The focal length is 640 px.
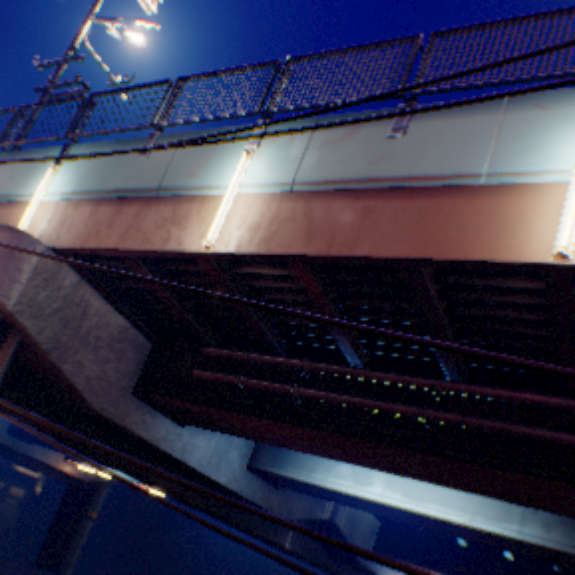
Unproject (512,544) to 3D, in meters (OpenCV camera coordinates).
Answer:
(5.22, 6.07, 14.76)

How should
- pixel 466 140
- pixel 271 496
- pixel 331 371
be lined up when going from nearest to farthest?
1. pixel 466 140
2. pixel 331 371
3. pixel 271 496

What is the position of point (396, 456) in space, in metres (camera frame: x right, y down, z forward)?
(1.90, 3.05, 11.22)

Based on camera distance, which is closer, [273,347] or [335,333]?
[335,333]

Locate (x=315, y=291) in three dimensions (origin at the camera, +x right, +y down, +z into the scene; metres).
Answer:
(0.38, 0.11, 9.90)

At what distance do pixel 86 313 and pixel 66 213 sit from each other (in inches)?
78.7

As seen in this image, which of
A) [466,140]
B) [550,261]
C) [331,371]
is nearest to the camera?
[550,261]

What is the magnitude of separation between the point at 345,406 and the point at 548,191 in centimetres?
519

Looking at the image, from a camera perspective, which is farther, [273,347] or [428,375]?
[273,347]

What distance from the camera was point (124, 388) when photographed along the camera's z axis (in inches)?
540

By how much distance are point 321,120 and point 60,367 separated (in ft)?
22.1

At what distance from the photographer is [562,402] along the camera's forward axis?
31.5ft

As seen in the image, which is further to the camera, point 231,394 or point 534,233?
point 231,394

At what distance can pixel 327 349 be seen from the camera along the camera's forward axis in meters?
12.3

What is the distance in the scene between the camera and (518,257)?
7.66m

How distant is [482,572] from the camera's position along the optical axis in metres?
24.0

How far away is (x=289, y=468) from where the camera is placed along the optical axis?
17.3m

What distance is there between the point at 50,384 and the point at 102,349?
1379 millimetres

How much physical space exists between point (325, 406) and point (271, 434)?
79.9 inches

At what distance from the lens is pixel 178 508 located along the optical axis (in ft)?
11.9

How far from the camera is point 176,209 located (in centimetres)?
1097

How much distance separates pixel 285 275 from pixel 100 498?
43.6 meters

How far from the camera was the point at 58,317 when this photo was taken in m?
12.2
